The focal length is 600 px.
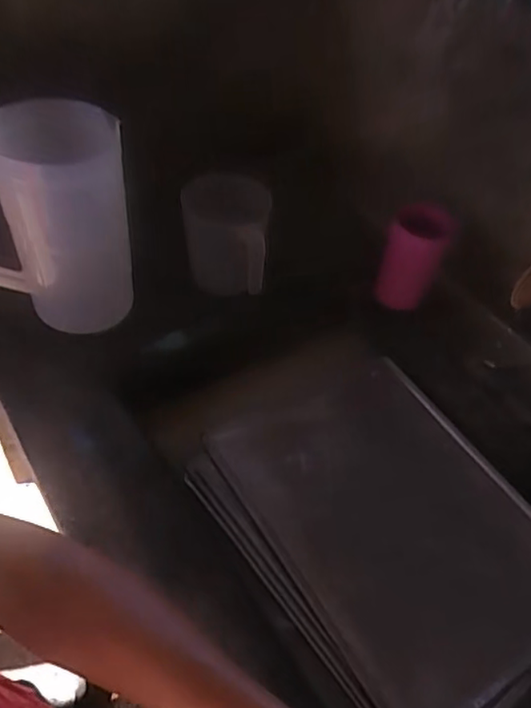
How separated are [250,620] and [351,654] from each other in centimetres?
12.0

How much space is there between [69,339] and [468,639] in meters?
0.635

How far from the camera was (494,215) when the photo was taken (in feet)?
2.968

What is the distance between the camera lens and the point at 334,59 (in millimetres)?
927

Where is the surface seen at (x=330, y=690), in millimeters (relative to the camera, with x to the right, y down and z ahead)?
(70, 364, 621)

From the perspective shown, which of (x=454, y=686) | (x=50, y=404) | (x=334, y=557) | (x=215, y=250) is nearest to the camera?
(x=454, y=686)

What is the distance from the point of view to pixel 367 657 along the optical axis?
0.639 m

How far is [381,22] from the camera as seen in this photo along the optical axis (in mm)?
823

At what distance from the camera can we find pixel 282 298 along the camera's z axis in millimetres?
928

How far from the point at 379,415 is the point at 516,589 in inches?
11.13

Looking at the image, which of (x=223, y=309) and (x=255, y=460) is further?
(x=223, y=309)

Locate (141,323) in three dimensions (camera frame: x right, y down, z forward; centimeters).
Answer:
(-18.6, -4.3, 90.7)

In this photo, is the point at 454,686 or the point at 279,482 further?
the point at 279,482

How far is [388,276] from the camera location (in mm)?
918

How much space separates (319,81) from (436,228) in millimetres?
311

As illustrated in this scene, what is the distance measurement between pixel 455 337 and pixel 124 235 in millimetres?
500

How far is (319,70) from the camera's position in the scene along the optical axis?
0.950 metres

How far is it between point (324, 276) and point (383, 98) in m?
0.316

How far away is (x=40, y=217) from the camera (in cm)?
70.9

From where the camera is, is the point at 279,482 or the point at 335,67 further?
the point at 335,67

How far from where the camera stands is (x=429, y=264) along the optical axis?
2.944ft

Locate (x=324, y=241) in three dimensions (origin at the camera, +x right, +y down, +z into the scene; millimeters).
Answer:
(104, -194, 1050)

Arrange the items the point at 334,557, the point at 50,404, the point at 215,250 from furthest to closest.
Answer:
the point at 215,250 → the point at 50,404 → the point at 334,557
